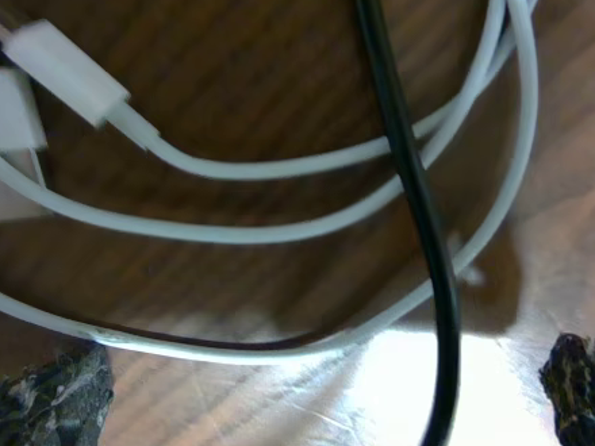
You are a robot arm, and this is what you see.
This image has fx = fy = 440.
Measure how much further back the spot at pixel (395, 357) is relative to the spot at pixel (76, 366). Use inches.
approx. 0.8 inches
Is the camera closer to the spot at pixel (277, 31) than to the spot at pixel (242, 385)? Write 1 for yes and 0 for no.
1
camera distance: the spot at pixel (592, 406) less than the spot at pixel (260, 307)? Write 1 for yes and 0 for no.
1
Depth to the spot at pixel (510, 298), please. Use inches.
approx. 4.1 inches
